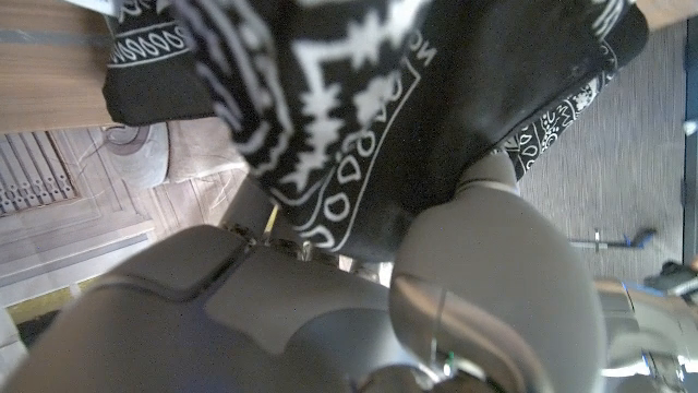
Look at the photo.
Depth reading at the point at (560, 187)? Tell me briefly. Maybe 1.64 m.
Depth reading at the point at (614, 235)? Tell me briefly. Maybe 1.51 m.
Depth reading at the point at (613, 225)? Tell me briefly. Maybe 1.50 m.
